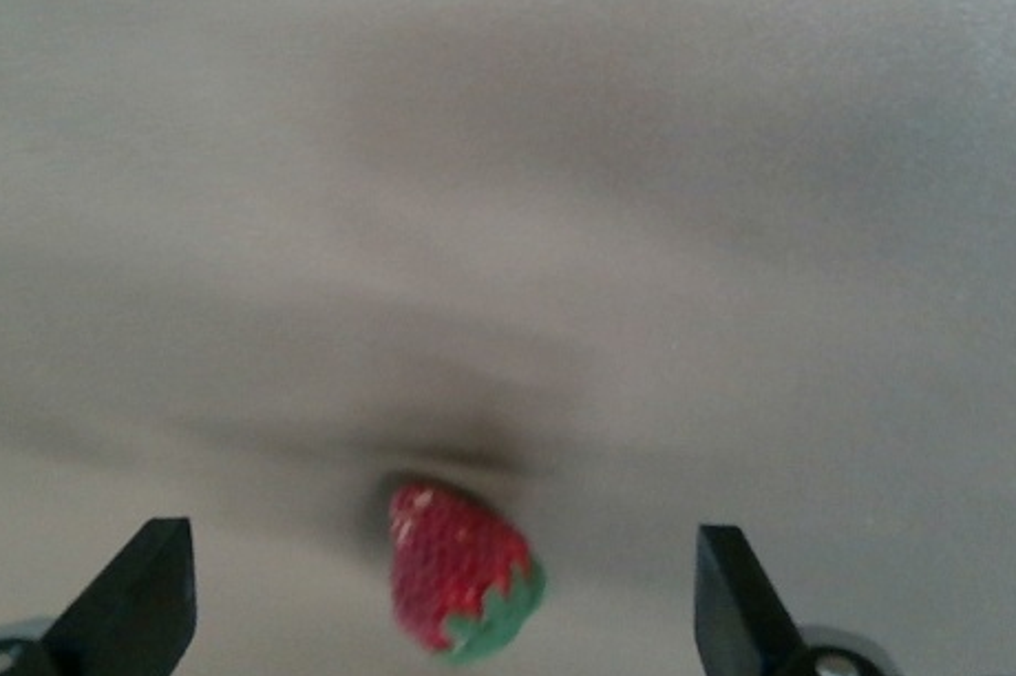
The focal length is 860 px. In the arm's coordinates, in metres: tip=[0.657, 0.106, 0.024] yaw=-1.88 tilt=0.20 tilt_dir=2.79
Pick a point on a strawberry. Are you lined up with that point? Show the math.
Strawberry: at (467, 577)
Where the gripper would land: (456, 499)
Error right in the picture ~ 0.003 m
Error up in the picture ~ -0.009 m
Picture right, in the arm's axes = (cos(yaw), sin(yaw)) = (cos(-1.88), sin(-1.88)) = (-0.304, -0.953)
Picture up, in the arm's axes = (-sin(yaw), cos(yaw)) = (0.953, -0.304)
Move = error right * picture right + error up * picture up = 0.003 * (-0.304, -0.953) + (-0.009) * (0.953, -0.304) = (-0.009, 0.000) m
New position = tip + move = (0.657, 0.106) + (-0.009, 0.000) = (0.648, 0.106) m
Length of the move = sqrt((-0.009)**2 + 0.000**2) = 0.009 m
Lined up (within 0.02 m)? 0.009 < 0.02, so yes
